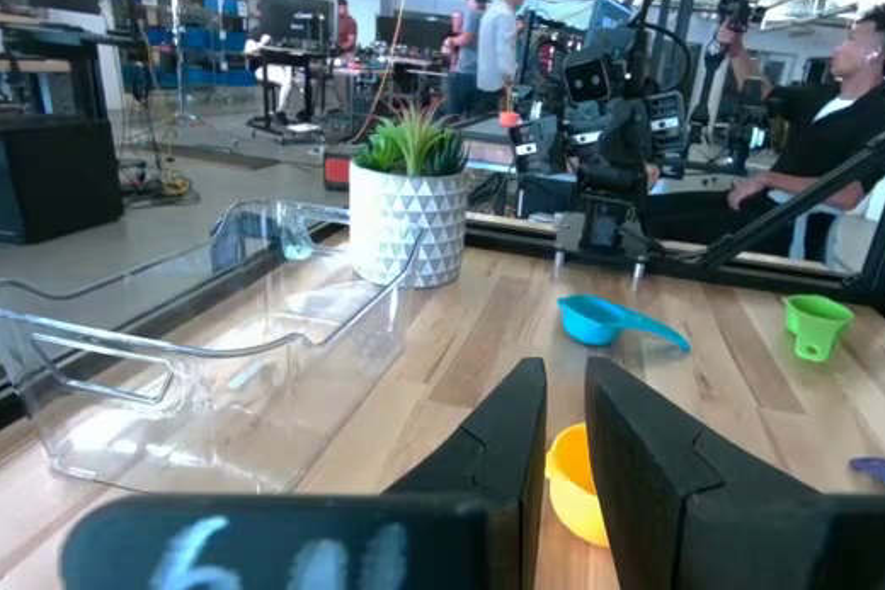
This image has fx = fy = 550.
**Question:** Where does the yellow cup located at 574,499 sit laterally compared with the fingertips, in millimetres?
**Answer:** 19 millimetres to the right

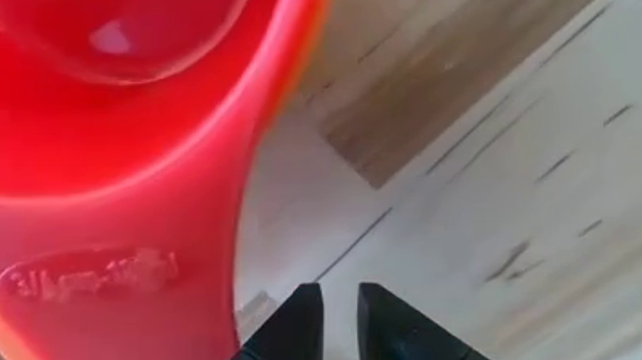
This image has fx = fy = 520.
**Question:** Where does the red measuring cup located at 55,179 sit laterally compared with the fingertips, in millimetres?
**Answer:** 45 millimetres to the left

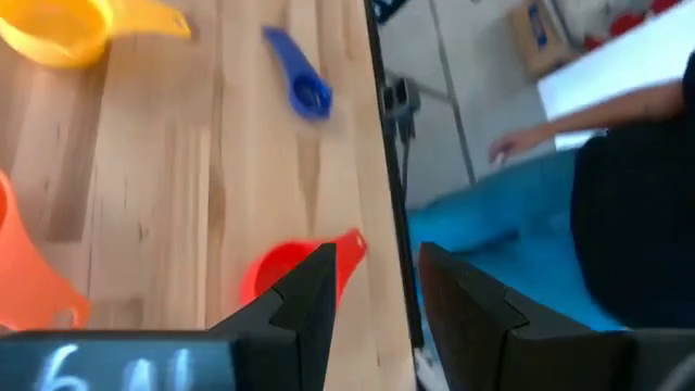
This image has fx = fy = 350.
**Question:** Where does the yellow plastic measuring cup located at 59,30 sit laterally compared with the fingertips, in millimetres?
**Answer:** 247 millimetres to the left

